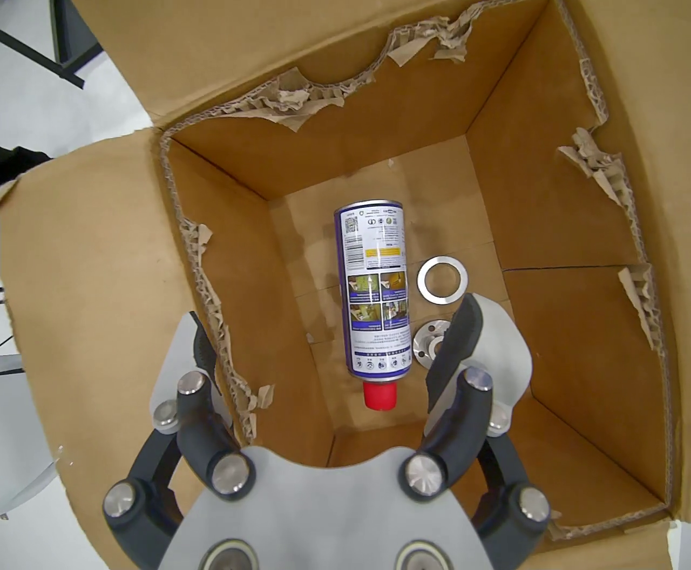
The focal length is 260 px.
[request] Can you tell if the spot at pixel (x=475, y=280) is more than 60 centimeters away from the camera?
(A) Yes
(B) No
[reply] (B) No
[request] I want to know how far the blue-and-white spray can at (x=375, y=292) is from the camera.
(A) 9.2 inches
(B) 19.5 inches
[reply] (A) 9.2 inches
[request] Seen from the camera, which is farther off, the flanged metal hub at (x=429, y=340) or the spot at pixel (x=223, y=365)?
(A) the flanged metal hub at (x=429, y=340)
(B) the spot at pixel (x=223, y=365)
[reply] (A) the flanged metal hub at (x=429, y=340)
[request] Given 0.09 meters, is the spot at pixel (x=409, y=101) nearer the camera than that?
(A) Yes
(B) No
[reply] (B) No
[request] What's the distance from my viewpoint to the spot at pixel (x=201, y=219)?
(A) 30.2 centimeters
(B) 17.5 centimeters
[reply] (B) 17.5 centimeters
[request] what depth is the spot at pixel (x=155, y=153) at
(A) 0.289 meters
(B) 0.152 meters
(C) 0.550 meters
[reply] (B) 0.152 meters
